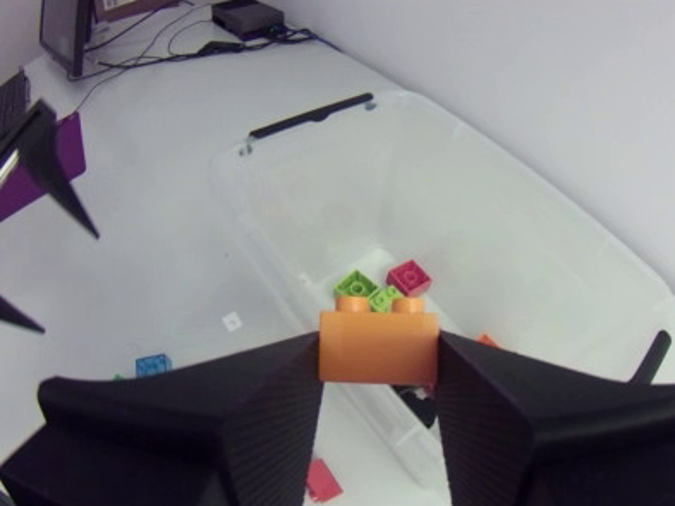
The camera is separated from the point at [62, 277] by 397 millimetres.
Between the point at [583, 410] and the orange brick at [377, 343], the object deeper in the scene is the orange brick at [377, 343].
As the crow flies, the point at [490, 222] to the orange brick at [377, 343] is 225 millimetres.
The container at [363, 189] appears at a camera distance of 354 millimetres.
